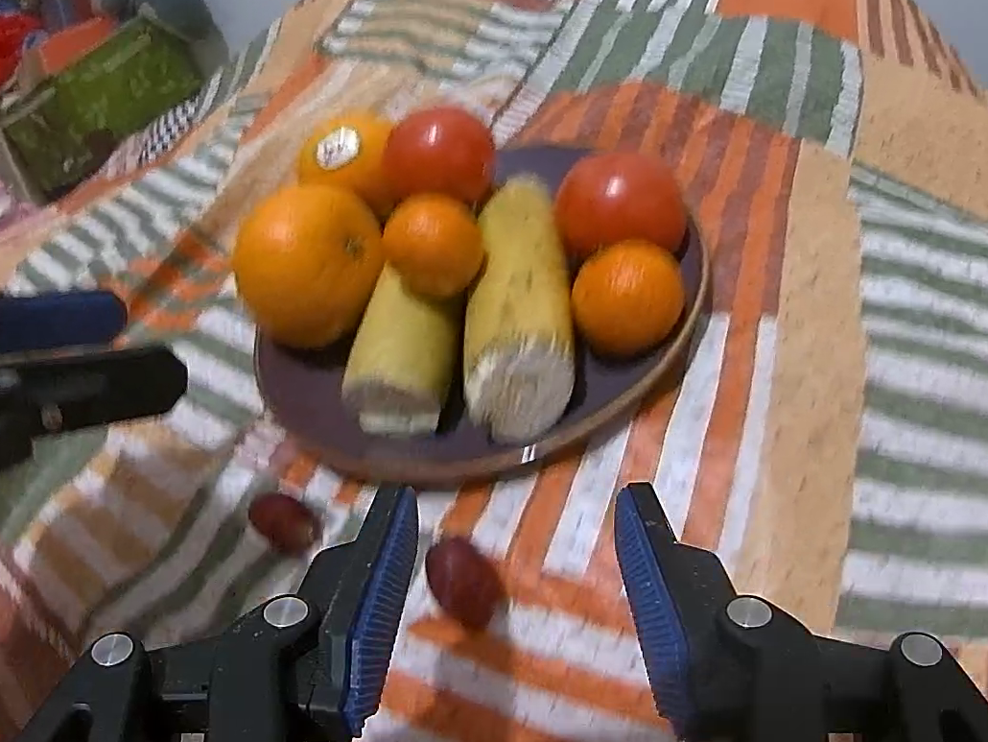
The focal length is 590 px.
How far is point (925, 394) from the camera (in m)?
0.17
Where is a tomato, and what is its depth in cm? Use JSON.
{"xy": [616, 195], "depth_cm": 20.3}
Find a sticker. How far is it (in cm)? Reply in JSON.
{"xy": [339, 147], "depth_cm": 23.9}
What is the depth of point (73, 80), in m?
1.01
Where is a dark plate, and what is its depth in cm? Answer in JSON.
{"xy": [301, 385], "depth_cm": 22.9}
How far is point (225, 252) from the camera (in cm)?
32.3
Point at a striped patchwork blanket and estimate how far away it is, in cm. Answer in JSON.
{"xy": [909, 419], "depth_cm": 16.9}
